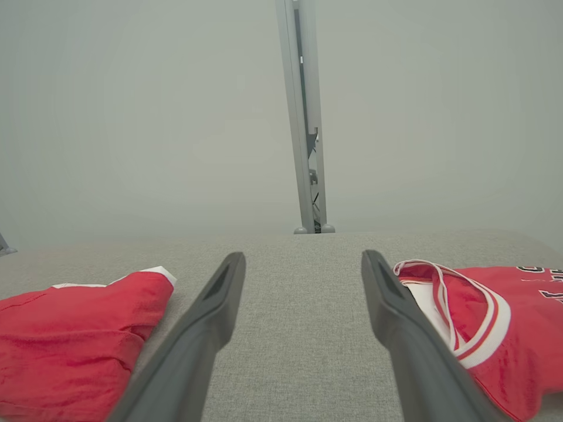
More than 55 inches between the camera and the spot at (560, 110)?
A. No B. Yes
A.
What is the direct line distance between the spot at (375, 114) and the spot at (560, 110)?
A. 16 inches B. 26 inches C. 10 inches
A.
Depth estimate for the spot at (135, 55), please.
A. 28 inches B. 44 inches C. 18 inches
A.
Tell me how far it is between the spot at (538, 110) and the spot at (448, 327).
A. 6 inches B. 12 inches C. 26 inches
C.
